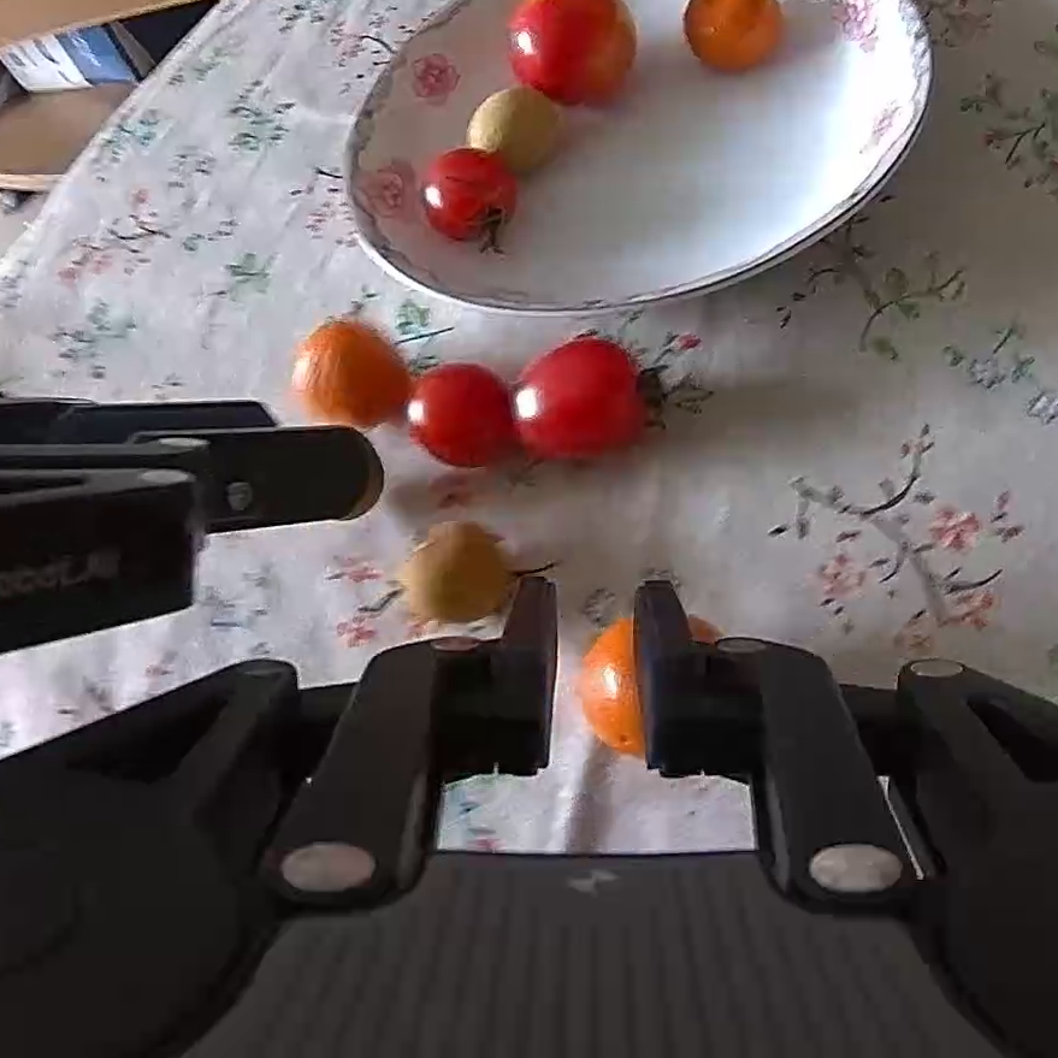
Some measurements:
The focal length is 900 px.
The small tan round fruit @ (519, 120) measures 3 centimeters across.
